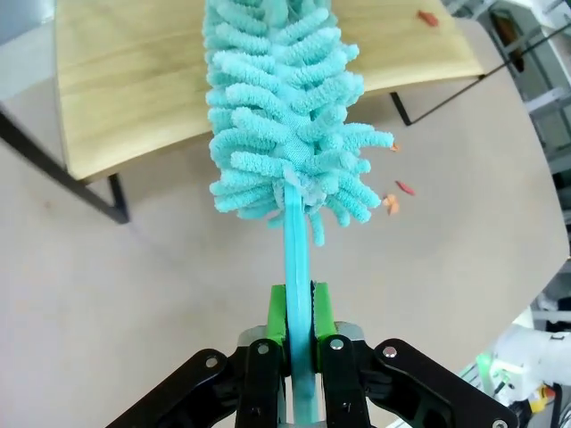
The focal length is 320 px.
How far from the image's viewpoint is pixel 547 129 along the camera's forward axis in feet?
6.232

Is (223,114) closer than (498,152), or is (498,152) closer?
(223,114)

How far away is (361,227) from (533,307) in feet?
6.543

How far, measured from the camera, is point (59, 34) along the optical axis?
0.521 feet

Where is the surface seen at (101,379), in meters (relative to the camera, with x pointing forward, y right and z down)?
(0.285, -0.210, 0.166)

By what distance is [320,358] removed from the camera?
10.0cm

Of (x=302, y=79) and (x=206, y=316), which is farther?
(x=206, y=316)

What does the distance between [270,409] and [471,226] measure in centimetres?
51.1

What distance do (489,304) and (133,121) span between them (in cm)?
57.4

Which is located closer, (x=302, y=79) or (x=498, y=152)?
(x=302, y=79)

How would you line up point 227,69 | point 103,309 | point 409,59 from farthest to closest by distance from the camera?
point 103,309, point 409,59, point 227,69

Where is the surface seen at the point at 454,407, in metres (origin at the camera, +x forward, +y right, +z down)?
(0.071, 0.045, 0.050)

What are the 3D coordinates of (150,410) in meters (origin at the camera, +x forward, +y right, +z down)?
(0.074, -0.039, 0.051)

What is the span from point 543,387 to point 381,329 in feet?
2.103

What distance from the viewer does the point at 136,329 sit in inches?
12.10

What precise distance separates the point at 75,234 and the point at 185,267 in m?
0.131

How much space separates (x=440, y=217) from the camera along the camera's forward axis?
1.505ft

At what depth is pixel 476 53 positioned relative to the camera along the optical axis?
57.6 centimetres

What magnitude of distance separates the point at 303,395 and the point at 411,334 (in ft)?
1.184

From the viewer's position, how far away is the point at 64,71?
0.160m

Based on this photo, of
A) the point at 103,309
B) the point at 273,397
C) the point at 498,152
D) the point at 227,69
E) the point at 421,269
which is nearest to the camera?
the point at 273,397

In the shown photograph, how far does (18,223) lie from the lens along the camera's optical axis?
0.897ft

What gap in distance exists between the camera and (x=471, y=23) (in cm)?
60.0
